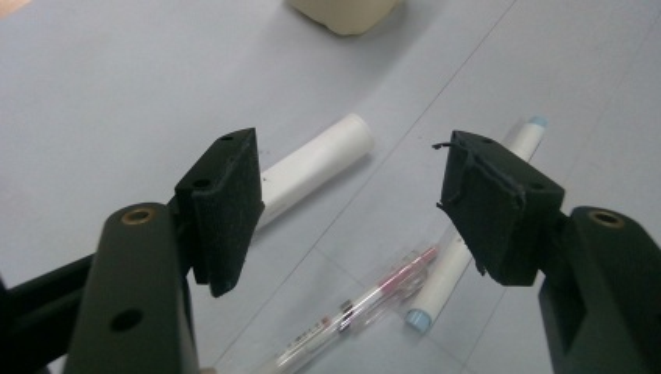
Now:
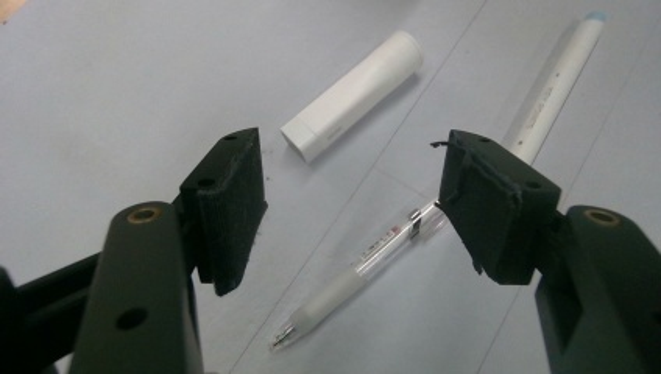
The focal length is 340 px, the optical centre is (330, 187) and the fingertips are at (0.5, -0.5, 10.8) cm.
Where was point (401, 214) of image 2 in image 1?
[335, 303]
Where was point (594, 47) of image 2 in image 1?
[537, 147]
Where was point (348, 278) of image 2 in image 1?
[270, 370]
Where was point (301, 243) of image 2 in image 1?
[228, 325]
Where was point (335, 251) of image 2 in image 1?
[263, 336]
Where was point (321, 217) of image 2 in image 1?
[253, 297]
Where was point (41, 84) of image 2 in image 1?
out of view
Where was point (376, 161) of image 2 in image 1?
[317, 241]
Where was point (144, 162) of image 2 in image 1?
[76, 215]
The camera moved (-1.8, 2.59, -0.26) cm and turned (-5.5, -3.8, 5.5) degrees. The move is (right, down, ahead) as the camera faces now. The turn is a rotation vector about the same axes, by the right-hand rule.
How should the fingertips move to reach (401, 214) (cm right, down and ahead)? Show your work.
Match in image 1: (335, 303)
Lens distortion: small
Corrected for the turn = (335, 303) rotated by (5.5, 3.8, -5.5) degrees = (366, 266)
Parallax in y = 266 - 214 = 52 px
Pixels from centre = 266 - 187 = 79 px
Depth = (focal length * move down - pixels from centre * move ahead) / parallax = (340 * 2.59 - 79 * (-0.26)) / 52 = (880.6 - (-20.54)) / 52 = 901.14 / 52 = 17.3 cm
Right of the camera = (x - centre x) * depth / focal length = (401 - 330) * 17.3 / 340 = 3.6 cm
Down from the camera = (y - centre y) * depth / focal length = (214 - 187) * 17.3 / 340 = 1.4 cm
From the fingertips = (right, down, depth) - fingertips = (3.6, 1.4, 17.3) - (0.5, -0.5, 10.8) = (3.1, 1.9, 6.5) cm
Between the fingers? no
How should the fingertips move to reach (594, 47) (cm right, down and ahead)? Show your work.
Match in image 1: (537, 147)
Lens distortion: small
Corrected for the turn = (537, 147) rotated by (5.5, 3.8, -5.5) degrees = (567, 89)
Parallax in y = 89 - 47 = 42 px
Pixels from centre = 89 - 187 = -98 px
Depth = (focal length * move down - pixels from centre * move ahead) / parallax = (340 * 2.59 - (-98) * (-0.26)) / 42 = (880.6 - 25.48) / 42 = 855.12 / 42 = 20.4 cm
Right of the camera ≈ 16.1 cm
Down from the camera ≈ -8.5 cm
From the fingertips = (right, down, depth) - fingertips = (16.1, -8.5, 20.4) - (0.5, -0.5, 10.8) = (15.6, -8.0, 9.6) cm
Between the fingers? no
